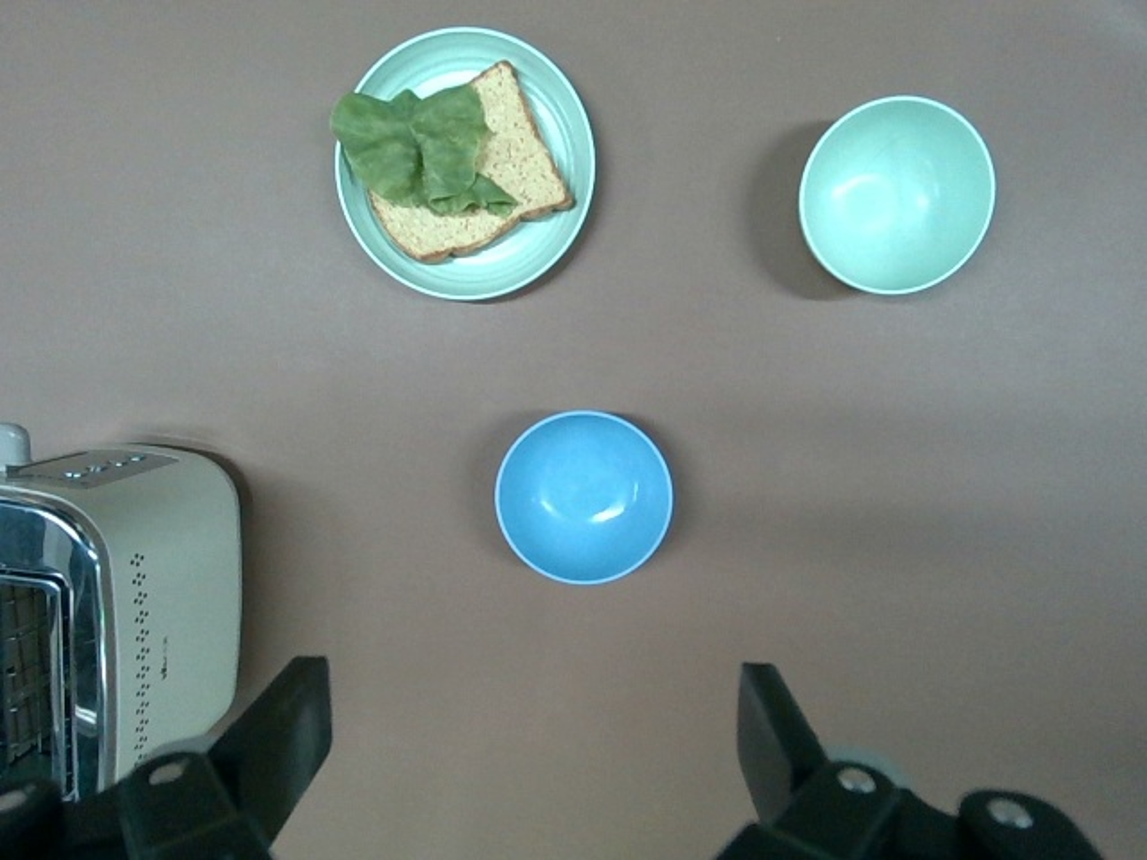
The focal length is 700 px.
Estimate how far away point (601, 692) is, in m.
0.607
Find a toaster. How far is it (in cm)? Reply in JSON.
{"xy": [120, 565], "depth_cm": 44.1}
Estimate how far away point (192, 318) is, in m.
0.578
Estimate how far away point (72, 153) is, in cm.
56.3
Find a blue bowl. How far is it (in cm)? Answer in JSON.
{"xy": [583, 491], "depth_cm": 57.8}
